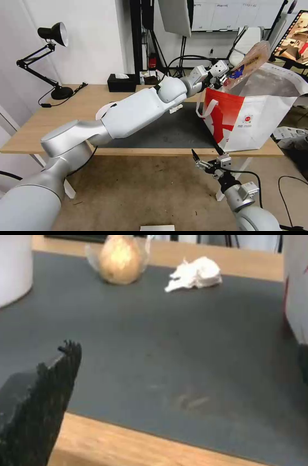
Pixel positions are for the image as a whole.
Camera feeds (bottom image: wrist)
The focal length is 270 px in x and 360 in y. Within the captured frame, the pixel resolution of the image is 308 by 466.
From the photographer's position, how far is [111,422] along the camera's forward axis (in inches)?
9.62

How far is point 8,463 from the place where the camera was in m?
0.077

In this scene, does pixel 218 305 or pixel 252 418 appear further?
pixel 218 305

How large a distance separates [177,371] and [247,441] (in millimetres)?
97

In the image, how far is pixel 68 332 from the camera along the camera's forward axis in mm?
361

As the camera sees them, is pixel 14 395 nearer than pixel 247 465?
Yes

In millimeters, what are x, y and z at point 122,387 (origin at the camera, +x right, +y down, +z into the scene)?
(-32, 28, 279)

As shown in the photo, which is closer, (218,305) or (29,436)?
(29,436)

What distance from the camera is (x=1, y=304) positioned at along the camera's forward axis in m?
0.404

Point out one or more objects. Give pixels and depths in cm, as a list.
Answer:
- grey mat (171,341): 34.5 cm

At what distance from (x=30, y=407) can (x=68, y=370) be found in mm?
29

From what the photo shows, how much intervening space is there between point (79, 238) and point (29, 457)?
0.753 metres

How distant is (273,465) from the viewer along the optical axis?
0.211 metres

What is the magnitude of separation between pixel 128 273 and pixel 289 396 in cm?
31.9

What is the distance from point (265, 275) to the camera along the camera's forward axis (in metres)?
0.550

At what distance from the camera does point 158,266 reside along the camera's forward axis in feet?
1.923

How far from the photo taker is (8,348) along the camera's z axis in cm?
33.1

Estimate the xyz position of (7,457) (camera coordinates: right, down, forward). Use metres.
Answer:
(-0.040, 0.022, 0.076)
